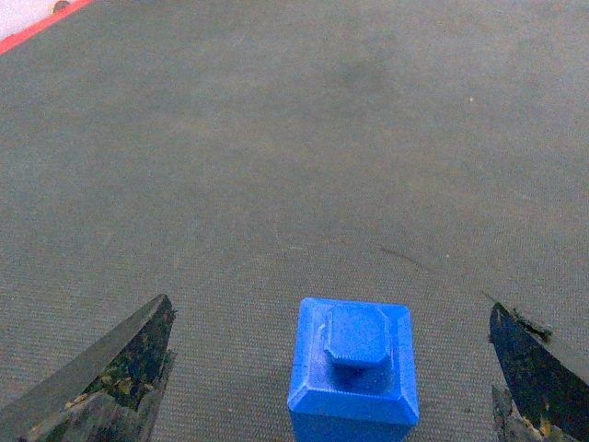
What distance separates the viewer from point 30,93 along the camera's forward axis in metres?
0.47

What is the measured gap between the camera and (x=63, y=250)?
27.9 cm

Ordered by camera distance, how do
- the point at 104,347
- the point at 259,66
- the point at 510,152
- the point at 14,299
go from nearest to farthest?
1. the point at 104,347
2. the point at 14,299
3. the point at 510,152
4. the point at 259,66

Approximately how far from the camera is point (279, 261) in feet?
0.87

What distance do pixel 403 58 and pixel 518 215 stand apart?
1.076 ft

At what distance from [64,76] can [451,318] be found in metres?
0.56

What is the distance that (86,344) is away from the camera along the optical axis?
0.737 ft

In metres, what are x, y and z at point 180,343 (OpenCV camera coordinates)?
(-0.074, 0.069, 0.224)

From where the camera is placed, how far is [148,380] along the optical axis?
86mm

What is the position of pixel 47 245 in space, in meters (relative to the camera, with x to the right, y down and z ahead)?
(-0.195, 0.011, 0.283)

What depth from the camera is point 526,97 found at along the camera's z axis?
434 mm

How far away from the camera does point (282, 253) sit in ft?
0.88

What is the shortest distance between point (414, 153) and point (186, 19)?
21.14 inches

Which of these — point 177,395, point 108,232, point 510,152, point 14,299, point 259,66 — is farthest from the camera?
point 259,66

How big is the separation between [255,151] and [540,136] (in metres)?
0.29

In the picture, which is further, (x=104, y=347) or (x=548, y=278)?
(x=548, y=278)

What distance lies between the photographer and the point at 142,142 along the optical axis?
381mm

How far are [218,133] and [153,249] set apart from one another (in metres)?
0.16

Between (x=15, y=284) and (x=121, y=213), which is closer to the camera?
(x=15, y=284)

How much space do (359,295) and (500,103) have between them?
0.32 m

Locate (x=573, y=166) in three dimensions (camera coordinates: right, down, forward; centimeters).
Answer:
(24.6, -5.9, 33.6)

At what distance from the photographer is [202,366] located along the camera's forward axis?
0.21 meters
